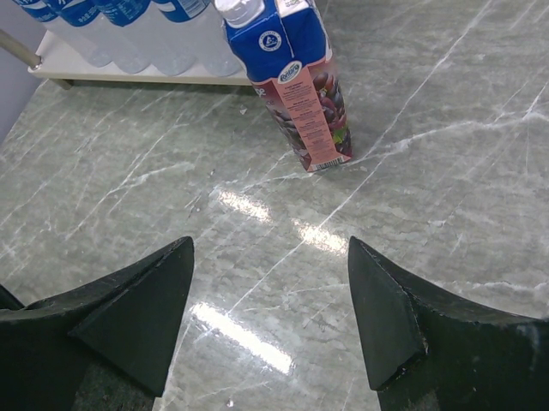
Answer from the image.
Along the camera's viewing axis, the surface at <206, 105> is 52.9 centimeters out.
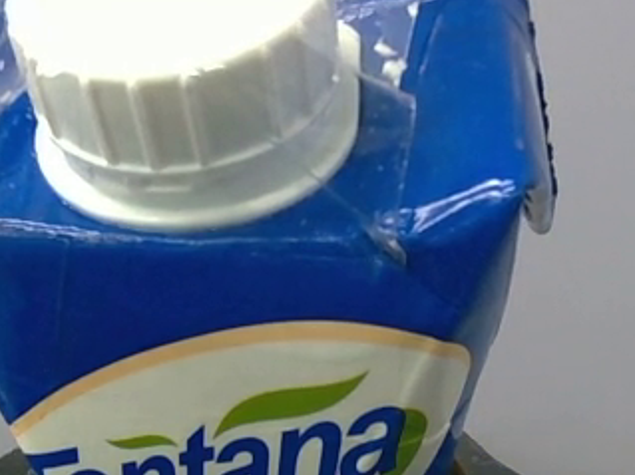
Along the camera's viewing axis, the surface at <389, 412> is 7.8 centimeters out.
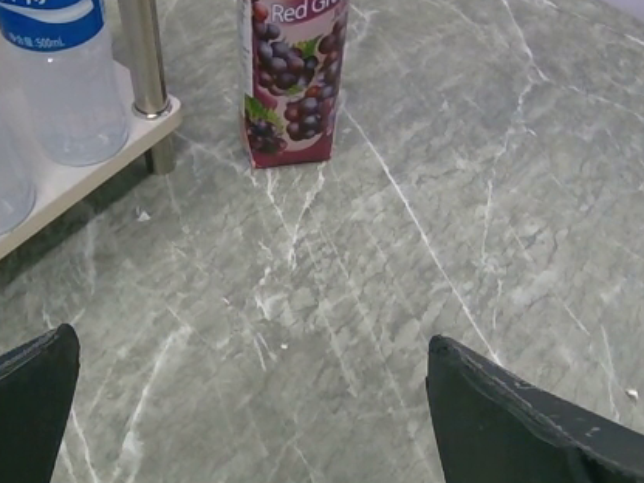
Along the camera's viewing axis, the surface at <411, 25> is 68.1 centimeters out.
